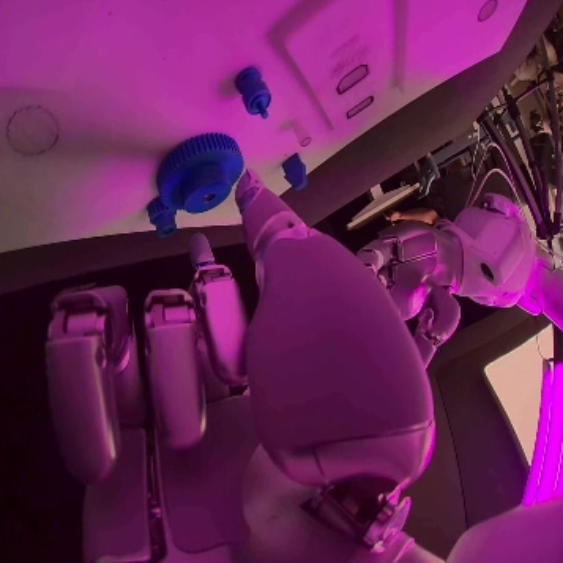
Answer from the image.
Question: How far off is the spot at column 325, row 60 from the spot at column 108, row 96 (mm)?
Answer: about 106 mm

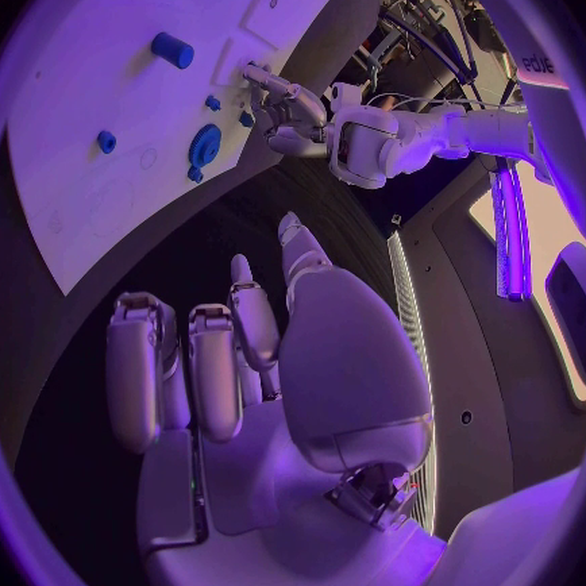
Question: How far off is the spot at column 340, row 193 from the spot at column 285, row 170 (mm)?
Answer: about 1052 mm

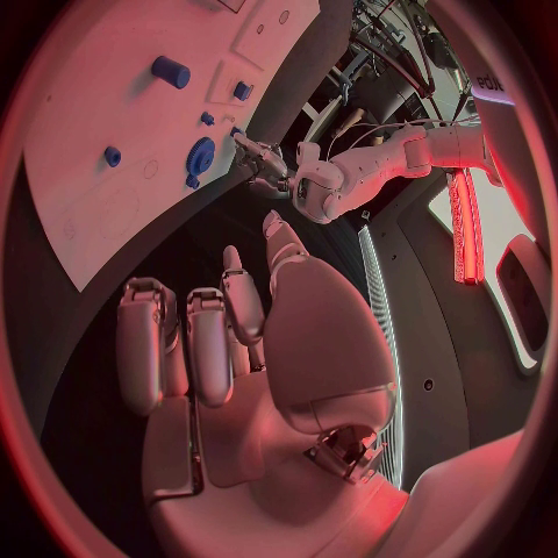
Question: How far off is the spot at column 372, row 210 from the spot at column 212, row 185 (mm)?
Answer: about 3160 mm

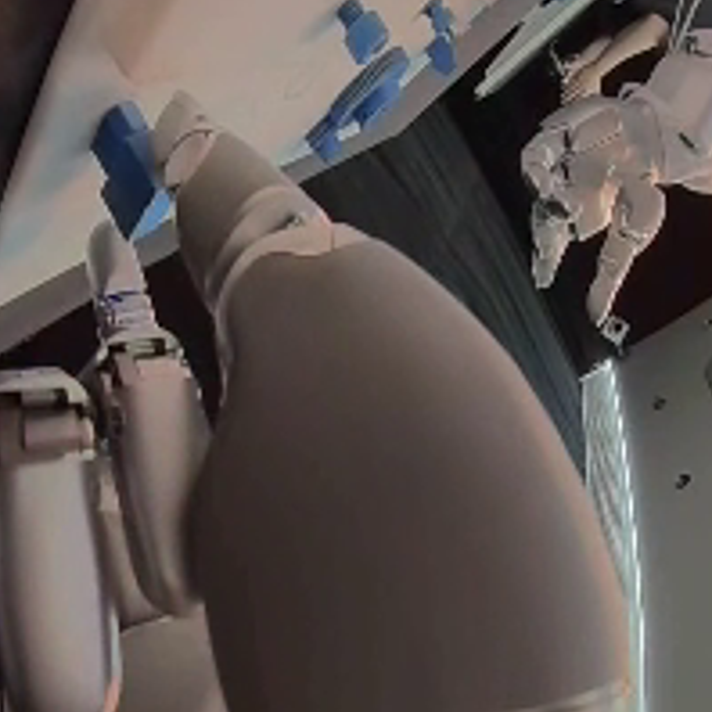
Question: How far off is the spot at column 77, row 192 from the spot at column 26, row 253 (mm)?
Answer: about 35 mm

